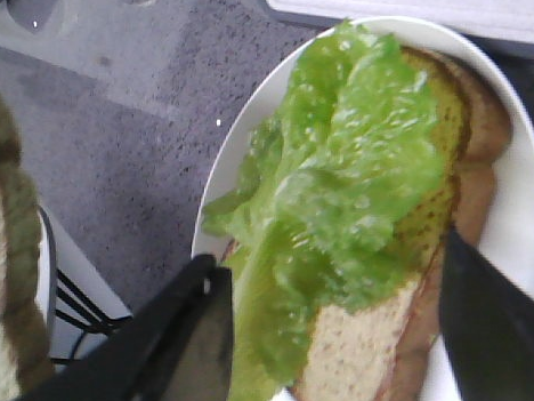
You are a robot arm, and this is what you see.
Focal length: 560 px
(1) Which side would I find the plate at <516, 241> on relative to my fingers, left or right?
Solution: Right
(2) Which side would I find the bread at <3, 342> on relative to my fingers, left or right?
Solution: Left
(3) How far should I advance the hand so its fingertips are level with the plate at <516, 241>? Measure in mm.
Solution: ~59 mm
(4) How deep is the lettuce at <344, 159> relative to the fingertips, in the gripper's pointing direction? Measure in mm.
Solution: ~80 mm
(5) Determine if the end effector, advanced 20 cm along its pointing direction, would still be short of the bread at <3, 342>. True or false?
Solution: False
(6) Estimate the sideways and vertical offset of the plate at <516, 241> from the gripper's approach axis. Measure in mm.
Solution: 58 mm right, 23 mm down
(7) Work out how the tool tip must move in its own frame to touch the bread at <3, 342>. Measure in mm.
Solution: 119 mm left, 71 mm down, 68 mm forward
